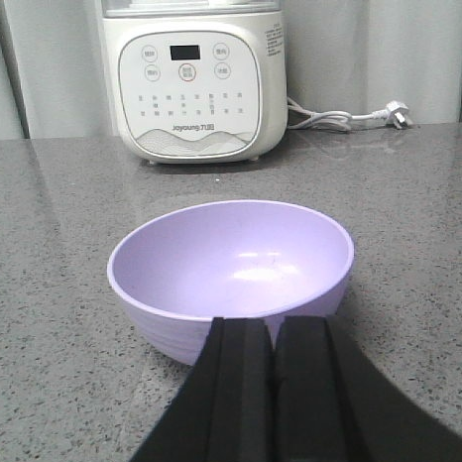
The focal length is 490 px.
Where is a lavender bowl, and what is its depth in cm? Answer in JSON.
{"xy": [237, 258], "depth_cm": 32.6}
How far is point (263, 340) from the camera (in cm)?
9.8
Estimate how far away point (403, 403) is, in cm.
7.8
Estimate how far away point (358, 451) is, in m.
0.068
